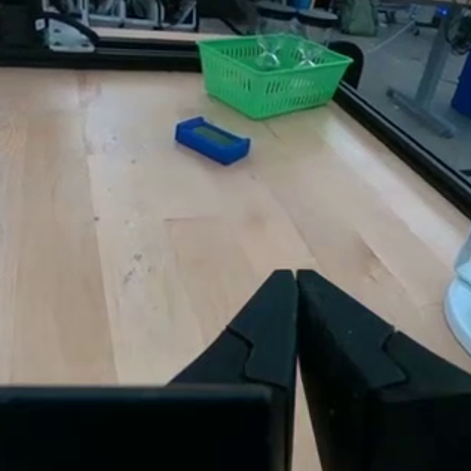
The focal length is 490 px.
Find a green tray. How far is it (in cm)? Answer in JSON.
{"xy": [288, 89], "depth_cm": 51.5}
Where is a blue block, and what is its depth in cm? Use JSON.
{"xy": [219, 144], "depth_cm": 43.5}
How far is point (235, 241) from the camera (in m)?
0.338
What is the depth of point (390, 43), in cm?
411.9
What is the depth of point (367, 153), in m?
0.492
